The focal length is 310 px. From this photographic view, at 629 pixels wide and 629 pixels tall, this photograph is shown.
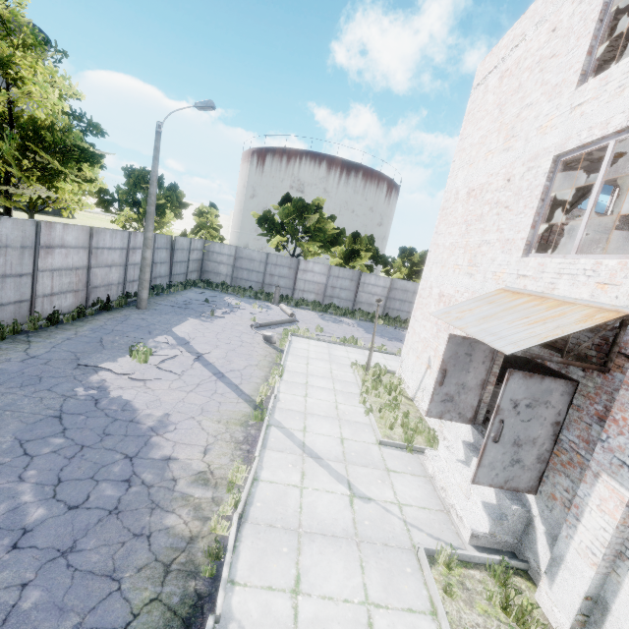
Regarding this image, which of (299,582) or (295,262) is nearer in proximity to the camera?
(299,582)

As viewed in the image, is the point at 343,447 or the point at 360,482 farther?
the point at 343,447

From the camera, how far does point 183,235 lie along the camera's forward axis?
95.1 ft

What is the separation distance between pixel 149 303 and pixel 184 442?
13.0 m

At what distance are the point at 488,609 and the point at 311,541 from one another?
276 centimetres

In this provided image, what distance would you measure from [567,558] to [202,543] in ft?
17.7

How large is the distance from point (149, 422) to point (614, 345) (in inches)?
352

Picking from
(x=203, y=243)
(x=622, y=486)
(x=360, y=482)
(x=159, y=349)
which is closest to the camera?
(x=622, y=486)

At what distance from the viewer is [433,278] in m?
12.0

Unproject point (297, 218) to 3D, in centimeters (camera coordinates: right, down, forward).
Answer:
(-156, -869, 2853)

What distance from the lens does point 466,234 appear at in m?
10.1

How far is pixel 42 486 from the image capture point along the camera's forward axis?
5.15 meters

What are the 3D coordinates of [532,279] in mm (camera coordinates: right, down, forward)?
(4648, -745, 6715)

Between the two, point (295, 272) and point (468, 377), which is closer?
point (468, 377)

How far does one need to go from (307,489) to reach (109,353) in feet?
26.6

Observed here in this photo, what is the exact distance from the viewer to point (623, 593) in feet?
13.1

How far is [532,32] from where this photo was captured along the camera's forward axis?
8562 millimetres

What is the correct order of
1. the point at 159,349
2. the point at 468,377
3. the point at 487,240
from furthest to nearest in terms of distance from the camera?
the point at 159,349, the point at 487,240, the point at 468,377

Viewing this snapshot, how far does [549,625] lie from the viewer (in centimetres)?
461

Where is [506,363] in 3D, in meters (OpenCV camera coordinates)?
(8.39, 2.12, 13.73)

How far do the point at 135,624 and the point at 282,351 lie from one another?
10.7 m

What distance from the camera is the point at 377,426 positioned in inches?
367

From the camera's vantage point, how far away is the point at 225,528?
4.94 m
